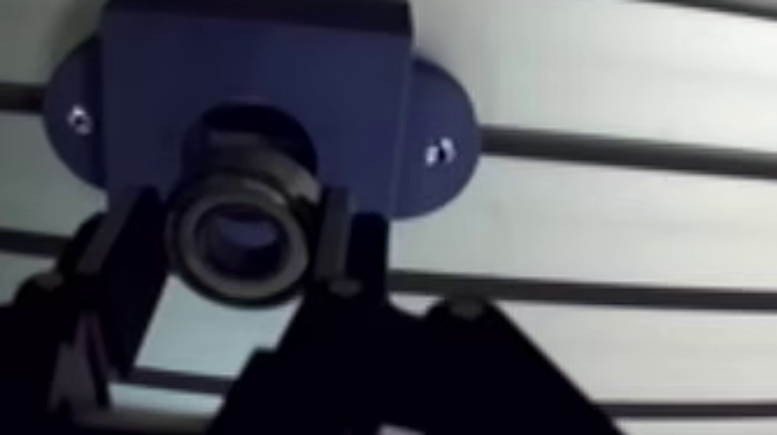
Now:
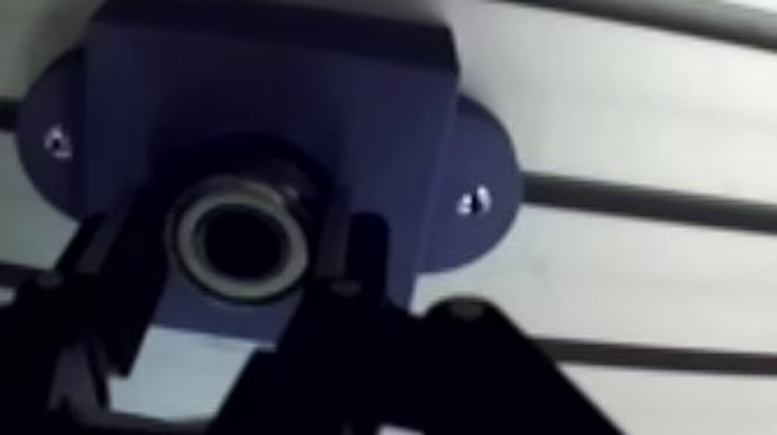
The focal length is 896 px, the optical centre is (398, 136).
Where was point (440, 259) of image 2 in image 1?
[410, 204]
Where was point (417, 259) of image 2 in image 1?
[390, 205]
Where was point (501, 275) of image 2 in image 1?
[466, 219]
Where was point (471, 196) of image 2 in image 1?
[436, 148]
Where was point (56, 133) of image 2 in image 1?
[78, 111]
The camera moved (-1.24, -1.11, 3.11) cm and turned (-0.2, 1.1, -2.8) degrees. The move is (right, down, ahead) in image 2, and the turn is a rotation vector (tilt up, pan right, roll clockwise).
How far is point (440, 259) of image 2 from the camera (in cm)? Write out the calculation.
Match in image 1: (410, 204)
Lens distortion: small
With the camera's turn undone = (410, 204) rotated by (0.2, -1.1, 2.8) degrees = (390, 201)
Shift in y = 201 - 259 = -58 px
Pixels from centre = 201 - 136 = 65 px
Depth = (focal length * move down - pixels from centre * move ahead) / shift = (896 * (-1.11) - 65 * 3.11) / (-58) = (-994.56 - 202.15) / (-58) = -1196.71 / (-58) = 20.6 cm
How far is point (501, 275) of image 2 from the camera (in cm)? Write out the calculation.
Match in image 1: (466, 219)
Lens distortion: small
With the camera's turn undone = (466, 219) rotated by (0.2, -1.1, 2.8) degrees = (445, 219)
Shift in x = 445 - 501 = -56 px
Pixels from centre = 445 - 398 = 47 px
Depth = (focal length * move right - pixels from centre * move ahead) / shift = (896 * (-1.24) - 47 * 3.11) / (-56) = (-1111.04 - 146.17) / (-56) = -1257.21 / (-56) = 22.5 cm
